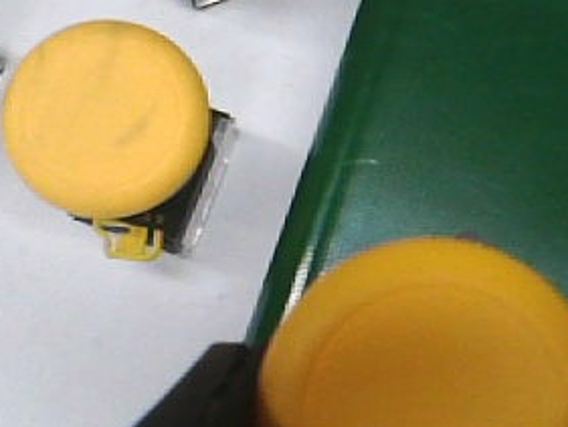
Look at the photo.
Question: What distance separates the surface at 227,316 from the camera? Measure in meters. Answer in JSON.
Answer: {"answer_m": 0.262}

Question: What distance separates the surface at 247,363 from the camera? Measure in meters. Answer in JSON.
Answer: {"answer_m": 0.117}

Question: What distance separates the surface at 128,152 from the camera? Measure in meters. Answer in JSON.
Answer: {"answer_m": 0.193}

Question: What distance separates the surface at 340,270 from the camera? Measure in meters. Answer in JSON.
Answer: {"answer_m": 0.116}

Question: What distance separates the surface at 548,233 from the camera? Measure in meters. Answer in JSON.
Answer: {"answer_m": 0.193}

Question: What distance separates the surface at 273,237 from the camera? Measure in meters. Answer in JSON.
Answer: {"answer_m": 0.264}

